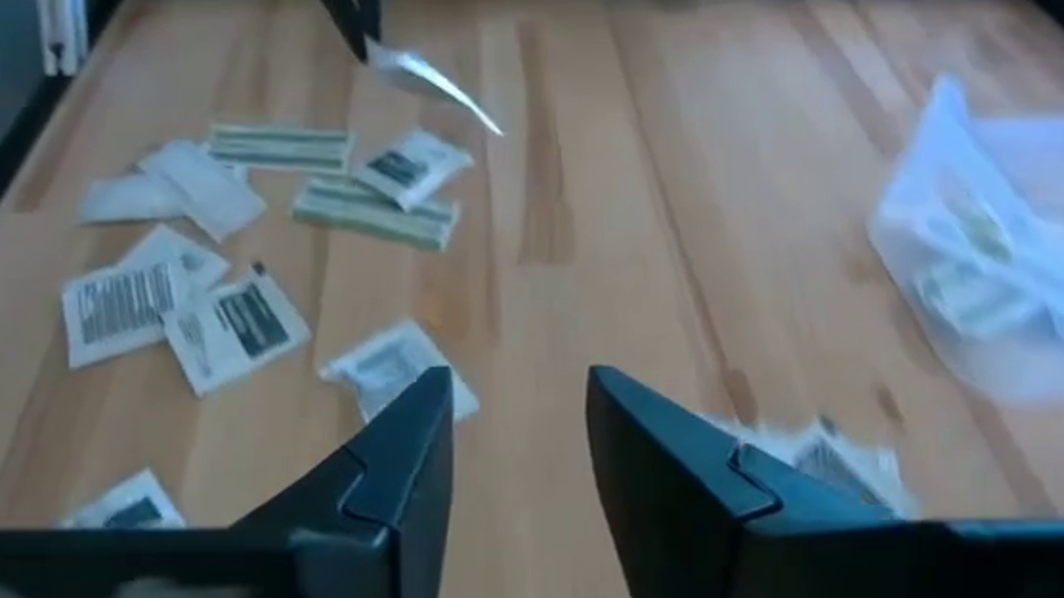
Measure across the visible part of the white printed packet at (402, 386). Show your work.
Actual size ≈ 4.5 cm
Edges: (364, 418), (441, 356)
Apparent size = √((441 - 364)² + (418 - 356)²) = 99 px
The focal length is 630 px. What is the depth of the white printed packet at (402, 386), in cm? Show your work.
Distance from the camera = focal length · actual size / apparent size = 630 · 4.5 / 99 = 28.6 cm
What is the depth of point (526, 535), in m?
0.24
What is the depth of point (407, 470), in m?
0.07
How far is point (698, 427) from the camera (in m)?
0.08
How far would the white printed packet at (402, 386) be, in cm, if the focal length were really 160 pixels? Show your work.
Distance from the camera = focal length · actual size / apparent size = 160 · 4.5 / 99 = 7.3 cm
